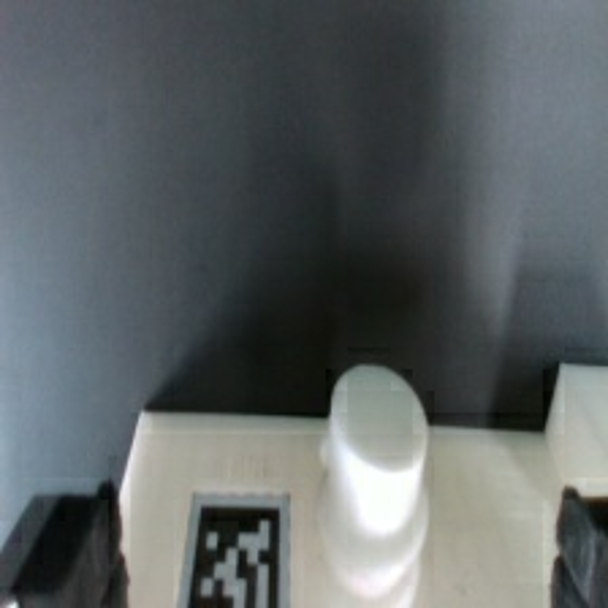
<question>How far from the camera would you say the surface at [4, 175] is (meters)? Return JSON.</question>
<answer>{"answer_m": 0.102}</answer>
<question>Between the surface at [291, 378] and the surface at [232, 145], what's the distance (meters)? Return JSON.</question>
<answer>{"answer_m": 0.041}</answer>
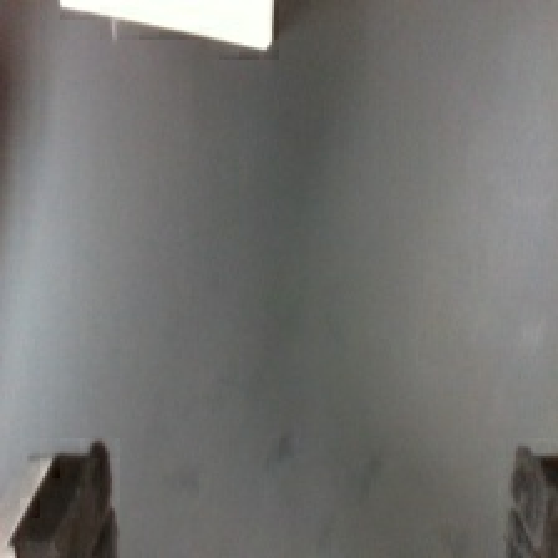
<question>How far from the camera would you say the surface at [422, 78] is (meters)? Return JSON.</question>
<answer>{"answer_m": 0.143}</answer>
<question>Between the surface at [472, 506] and the surface at [504, 531], what's the distance (meters)? Return JSON.</question>
<answer>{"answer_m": 0.017}</answer>
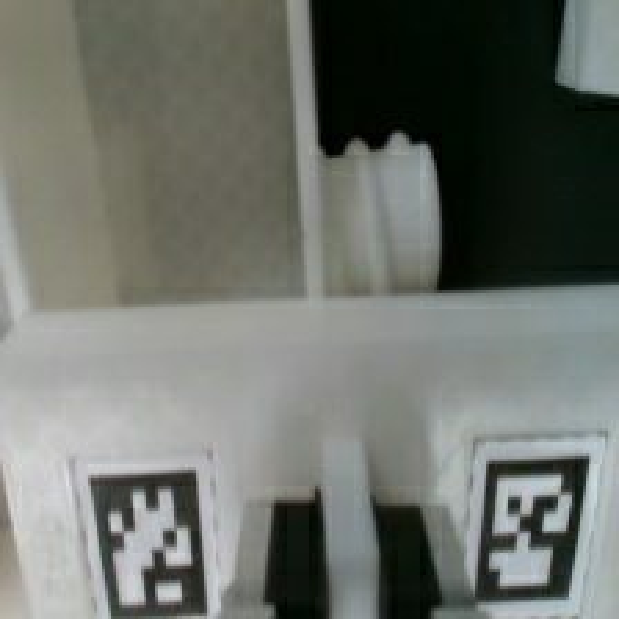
<question>How far from the camera would you say the surface at [81, 476] is (meters)? Return JSON.</question>
<answer>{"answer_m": 0.072}</answer>
<question>Between the surface at [399, 454] and the surface at [338, 219], what's the distance (meters)? Return JSON.</question>
<answer>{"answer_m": 0.032}</answer>
